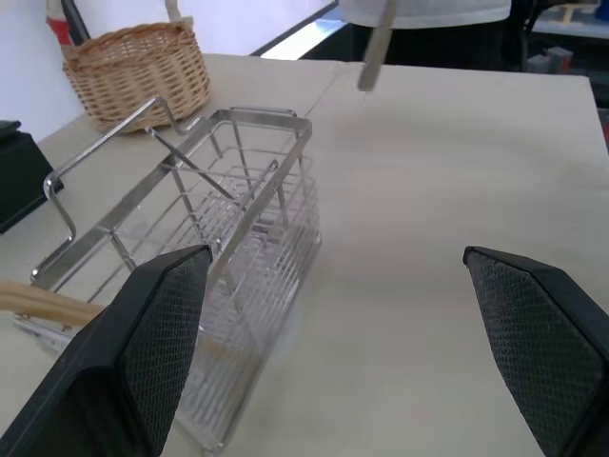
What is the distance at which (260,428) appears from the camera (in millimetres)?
256

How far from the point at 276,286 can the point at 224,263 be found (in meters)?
0.136

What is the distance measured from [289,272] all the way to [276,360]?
7.9cm

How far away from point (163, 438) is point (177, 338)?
0.018 metres

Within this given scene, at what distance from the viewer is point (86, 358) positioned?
57mm

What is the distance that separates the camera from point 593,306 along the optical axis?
66mm

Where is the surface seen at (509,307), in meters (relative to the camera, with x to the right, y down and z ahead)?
(0.045, 0.017, 0.082)

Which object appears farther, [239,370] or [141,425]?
[239,370]

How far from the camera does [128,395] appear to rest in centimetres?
5.9

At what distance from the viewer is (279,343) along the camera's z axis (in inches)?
11.82

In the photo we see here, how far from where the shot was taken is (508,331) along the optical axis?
0.082 m

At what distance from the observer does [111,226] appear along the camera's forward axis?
0.224 metres

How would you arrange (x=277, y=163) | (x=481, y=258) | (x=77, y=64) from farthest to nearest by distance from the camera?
(x=77, y=64) > (x=277, y=163) > (x=481, y=258)

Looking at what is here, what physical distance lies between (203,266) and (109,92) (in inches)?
21.06

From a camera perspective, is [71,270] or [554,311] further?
[71,270]

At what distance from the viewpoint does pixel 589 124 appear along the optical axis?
0.476m

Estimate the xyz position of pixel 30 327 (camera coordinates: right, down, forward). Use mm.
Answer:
(-129, 46, 176)

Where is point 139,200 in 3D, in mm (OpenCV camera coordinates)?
(-105, -20, 238)

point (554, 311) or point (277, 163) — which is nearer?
point (554, 311)

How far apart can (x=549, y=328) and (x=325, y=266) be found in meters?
0.283

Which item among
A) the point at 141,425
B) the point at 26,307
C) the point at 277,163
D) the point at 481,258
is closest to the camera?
the point at 141,425

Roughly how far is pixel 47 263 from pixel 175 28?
0.556m

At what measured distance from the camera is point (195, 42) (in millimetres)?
581
